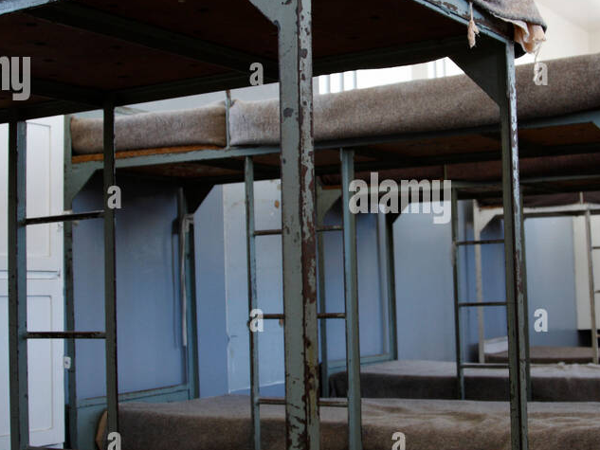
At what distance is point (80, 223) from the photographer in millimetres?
5108

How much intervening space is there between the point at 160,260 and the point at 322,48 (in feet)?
10.1

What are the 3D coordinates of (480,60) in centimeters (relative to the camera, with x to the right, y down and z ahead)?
(57, -52, 294)

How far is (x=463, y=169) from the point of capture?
5804 mm

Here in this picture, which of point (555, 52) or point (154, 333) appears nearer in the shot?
point (154, 333)

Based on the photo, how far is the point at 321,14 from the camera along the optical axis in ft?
8.31

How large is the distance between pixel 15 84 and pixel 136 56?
1.59 ft

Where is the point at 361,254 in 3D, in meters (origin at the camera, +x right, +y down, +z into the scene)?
(0.48, 0.23, 7.35)

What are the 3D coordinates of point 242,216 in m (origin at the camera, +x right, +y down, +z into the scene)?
(-0.37, -0.05, 6.22)

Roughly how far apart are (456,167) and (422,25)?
3166mm

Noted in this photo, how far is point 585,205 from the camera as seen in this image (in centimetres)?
833

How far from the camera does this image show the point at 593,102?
375 cm

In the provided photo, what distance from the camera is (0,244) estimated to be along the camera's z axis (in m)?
4.60

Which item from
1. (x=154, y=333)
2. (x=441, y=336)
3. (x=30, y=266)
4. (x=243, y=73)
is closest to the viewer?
(x=243, y=73)

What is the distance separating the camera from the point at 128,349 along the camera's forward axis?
18.0 ft

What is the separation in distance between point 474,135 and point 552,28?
762 cm

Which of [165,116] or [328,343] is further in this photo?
[328,343]

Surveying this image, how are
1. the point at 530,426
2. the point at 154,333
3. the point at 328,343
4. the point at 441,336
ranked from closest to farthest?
the point at 530,426, the point at 154,333, the point at 328,343, the point at 441,336

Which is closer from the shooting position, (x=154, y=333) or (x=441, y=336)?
(x=154, y=333)

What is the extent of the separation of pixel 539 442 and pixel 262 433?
55.8 inches

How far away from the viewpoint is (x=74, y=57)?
120 inches

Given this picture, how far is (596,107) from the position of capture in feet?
12.4

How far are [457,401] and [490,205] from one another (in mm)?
4082
